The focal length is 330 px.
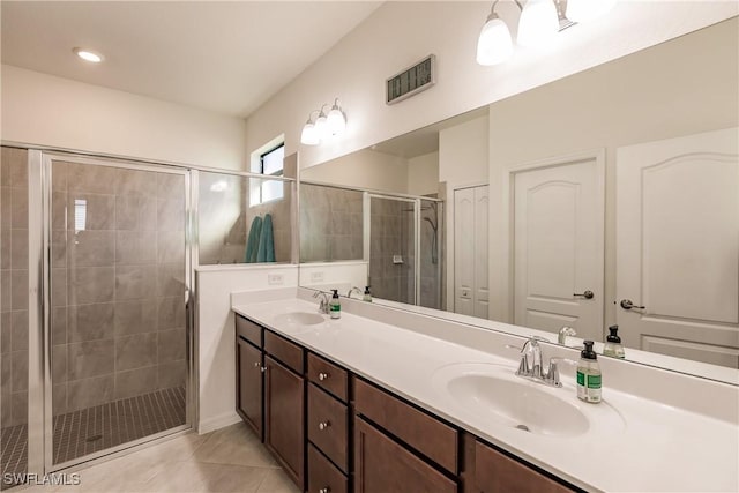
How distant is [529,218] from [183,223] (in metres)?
2.15

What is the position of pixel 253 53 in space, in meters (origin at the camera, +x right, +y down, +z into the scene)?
(-0.86, -1.44, 2.46)

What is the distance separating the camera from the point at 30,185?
1.75 m

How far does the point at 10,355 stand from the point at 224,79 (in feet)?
8.42

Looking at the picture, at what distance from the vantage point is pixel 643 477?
0.62 metres

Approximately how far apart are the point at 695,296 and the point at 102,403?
3412mm

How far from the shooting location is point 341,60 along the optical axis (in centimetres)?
234

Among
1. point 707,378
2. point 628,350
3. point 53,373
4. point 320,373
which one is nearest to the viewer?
point 707,378

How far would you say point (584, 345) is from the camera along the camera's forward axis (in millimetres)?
1012

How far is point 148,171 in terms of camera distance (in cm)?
217

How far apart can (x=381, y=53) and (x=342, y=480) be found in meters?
2.22

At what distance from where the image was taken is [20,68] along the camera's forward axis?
2.54 metres

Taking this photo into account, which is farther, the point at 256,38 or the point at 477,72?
the point at 256,38

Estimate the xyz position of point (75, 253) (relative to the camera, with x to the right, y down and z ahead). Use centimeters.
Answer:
(-194, 5, 218)

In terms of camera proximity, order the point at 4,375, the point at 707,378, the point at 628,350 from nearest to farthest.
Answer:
1. the point at 707,378
2. the point at 628,350
3. the point at 4,375

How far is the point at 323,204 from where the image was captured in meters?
2.52

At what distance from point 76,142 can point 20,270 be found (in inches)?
44.3

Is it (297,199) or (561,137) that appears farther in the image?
(297,199)

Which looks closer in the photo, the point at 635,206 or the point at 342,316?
the point at 635,206

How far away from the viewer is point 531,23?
1207 millimetres

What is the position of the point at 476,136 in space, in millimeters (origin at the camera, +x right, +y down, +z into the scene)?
(481, -494, 1490)

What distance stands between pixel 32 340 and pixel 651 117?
9.59 feet

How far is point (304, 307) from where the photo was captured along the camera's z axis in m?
2.28
